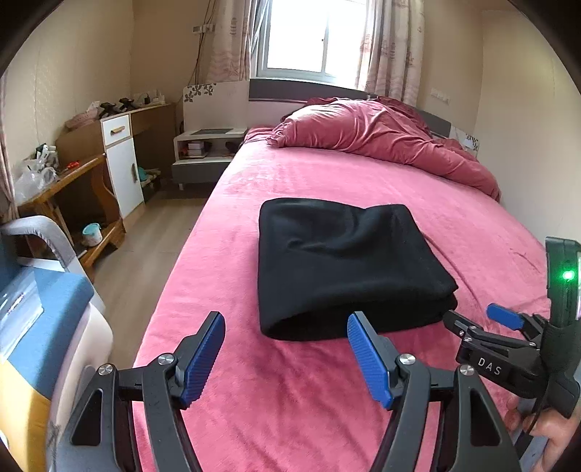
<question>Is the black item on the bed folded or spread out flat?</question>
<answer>It is folded into a compact bundle.</answer>
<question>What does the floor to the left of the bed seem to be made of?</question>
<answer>It seems to be made of wood or a wood-look laminate.</answer>
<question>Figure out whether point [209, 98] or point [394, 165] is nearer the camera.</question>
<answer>point [394, 165]</answer>
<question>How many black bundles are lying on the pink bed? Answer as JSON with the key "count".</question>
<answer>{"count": 1}</answer>
